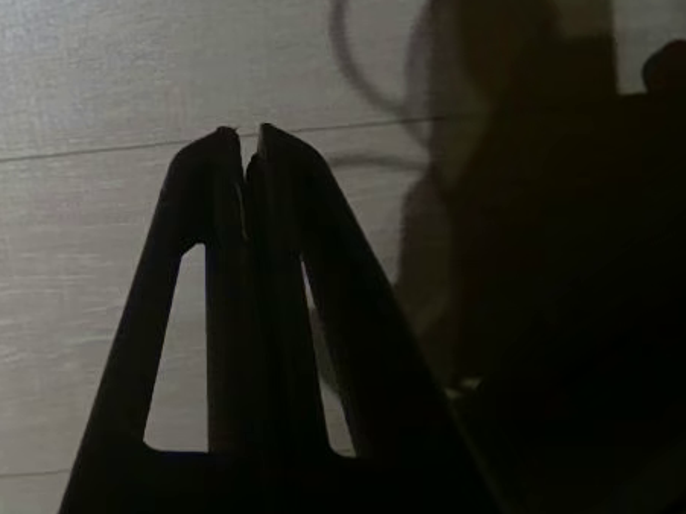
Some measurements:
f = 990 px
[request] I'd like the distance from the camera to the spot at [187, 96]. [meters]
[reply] 0.464
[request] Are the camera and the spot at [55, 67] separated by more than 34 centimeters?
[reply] Yes
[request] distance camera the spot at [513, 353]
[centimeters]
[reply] 55.4
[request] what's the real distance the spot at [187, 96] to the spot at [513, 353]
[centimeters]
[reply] 22.3
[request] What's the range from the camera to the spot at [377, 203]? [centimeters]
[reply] 50.3
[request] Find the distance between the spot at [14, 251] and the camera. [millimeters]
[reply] 488
